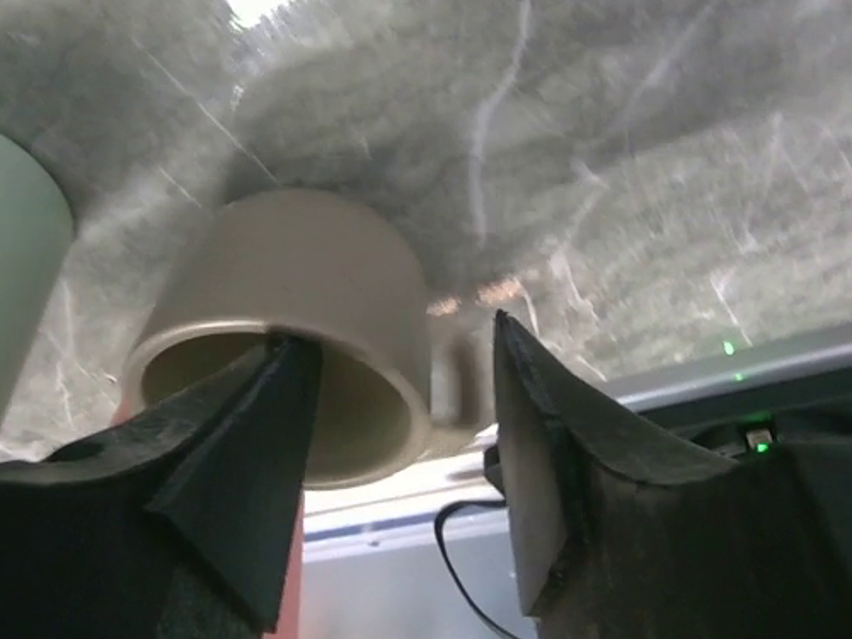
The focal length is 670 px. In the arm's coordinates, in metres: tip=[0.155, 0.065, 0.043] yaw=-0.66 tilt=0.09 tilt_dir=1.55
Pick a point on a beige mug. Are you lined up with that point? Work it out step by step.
Beige mug: pixel (299, 261)
Spot straight below the gripper: (402, 331)
Offset right in the image ≈ -0.022 m
Offset up in the image ≈ 0.014 m
Image right, in the arm's axes = (cos(yaw), sin(yaw)) = (cos(-0.66), sin(-0.66)) = (0.790, -0.613)
Image up, in the arm's axes = (-sin(yaw), cos(yaw)) = (0.613, 0.790)
Move = offset right · image right + offset up · image up = -0.022 · (0.790, -0.613) + 0.014 · (0.613, 0.790) = (-0.009, 0.025) m
New position = tip + move = (0.155, 0.065) + (-0.009, 0.025) = (0.146, 0.090) m
Length of the move = √((-0.009)² + 0.025²) = 0.027 m
Lined up (within 0.02 m)? 0.027 ≥ 0.02, so no
